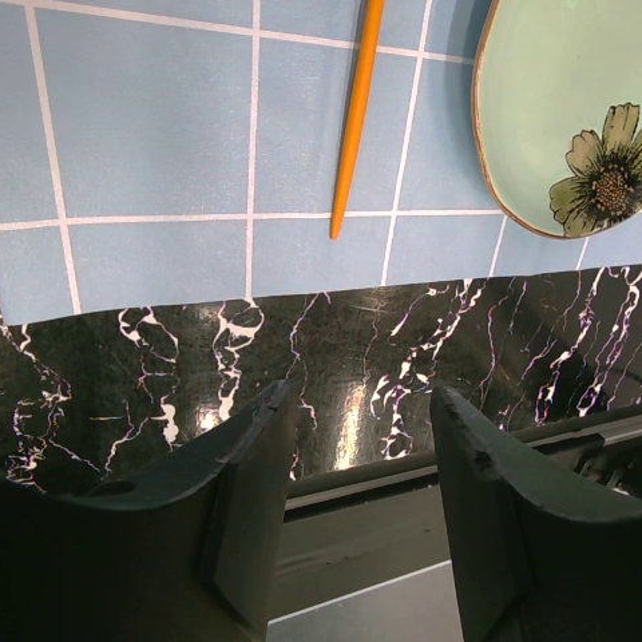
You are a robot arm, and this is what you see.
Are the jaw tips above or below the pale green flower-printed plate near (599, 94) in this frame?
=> The jaw tips appear below the pale green flower-printed plate near (599, 94) in the frame.
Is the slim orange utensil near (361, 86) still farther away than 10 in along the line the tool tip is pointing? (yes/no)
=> No.
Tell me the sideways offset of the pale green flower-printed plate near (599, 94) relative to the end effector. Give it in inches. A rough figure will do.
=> 5 in right or so.
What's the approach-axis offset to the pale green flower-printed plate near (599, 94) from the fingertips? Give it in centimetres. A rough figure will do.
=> Something like 22 cm.
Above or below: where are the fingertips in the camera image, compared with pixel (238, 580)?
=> In the camera image, the fingertips are above pixel (238, 580).
